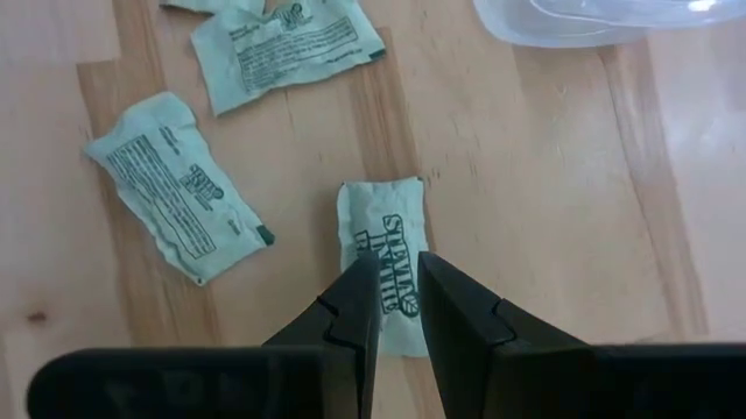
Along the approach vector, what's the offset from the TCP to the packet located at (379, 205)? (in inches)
0.7 in
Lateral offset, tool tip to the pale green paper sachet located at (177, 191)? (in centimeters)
6.9 cm to the left
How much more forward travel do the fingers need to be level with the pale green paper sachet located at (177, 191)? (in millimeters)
12 mm
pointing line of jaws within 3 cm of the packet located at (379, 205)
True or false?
true
